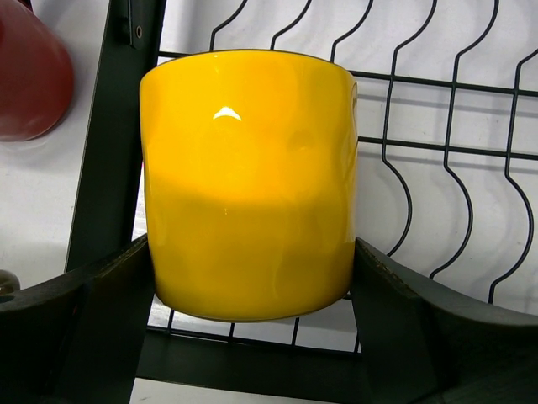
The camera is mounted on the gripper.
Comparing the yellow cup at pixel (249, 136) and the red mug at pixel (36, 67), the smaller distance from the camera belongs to the yellow cup.
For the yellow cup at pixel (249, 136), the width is 3 inches.
